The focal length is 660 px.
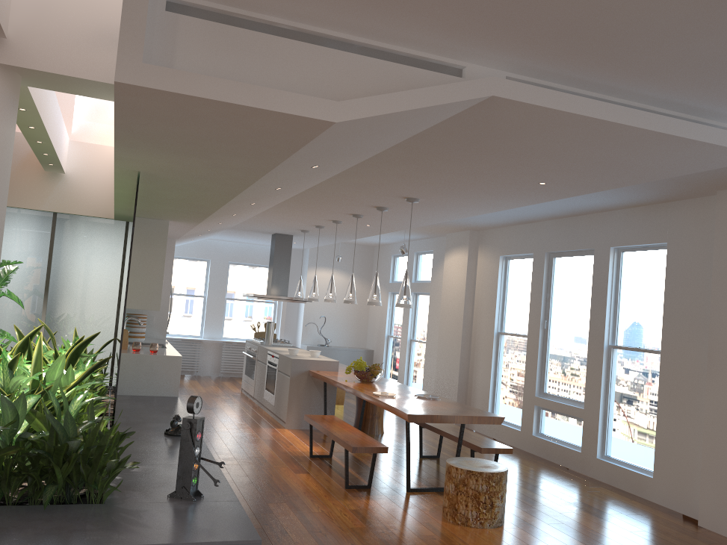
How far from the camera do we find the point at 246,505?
4807mm

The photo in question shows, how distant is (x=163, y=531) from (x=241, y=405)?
624 centimetres

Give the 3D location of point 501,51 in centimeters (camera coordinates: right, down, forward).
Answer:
(62, -100, 299)

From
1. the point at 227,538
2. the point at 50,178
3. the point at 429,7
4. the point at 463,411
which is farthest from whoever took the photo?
the point at 50,178

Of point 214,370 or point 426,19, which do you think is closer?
point 426,19

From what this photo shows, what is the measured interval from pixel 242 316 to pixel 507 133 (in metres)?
9.65

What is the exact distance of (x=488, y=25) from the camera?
2.73 metres

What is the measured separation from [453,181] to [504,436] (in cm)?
424

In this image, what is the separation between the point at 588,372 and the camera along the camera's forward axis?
687 cm

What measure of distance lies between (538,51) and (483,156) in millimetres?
1274

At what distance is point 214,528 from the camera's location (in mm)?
3232

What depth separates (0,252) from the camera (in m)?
3.46

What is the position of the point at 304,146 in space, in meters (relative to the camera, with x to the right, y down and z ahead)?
(-0.29, -0.62, 3.26)

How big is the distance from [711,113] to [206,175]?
9.77 feet

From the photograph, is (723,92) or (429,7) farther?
(723,92)

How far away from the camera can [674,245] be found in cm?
598

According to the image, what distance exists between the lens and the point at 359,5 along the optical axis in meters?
2.65

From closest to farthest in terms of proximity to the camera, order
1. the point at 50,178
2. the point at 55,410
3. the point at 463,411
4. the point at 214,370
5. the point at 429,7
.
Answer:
the point at 429,7
the point at 55,410
the point at 463,411
the point at 50,178
the point at 214,370

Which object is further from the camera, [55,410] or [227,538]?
[55,410]

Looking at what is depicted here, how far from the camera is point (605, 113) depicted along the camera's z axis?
10.7 ft

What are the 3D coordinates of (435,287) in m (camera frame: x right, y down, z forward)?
(1.13, 0.24, 10.30)

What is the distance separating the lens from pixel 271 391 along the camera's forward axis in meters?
8.65

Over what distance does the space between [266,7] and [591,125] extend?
1.71m
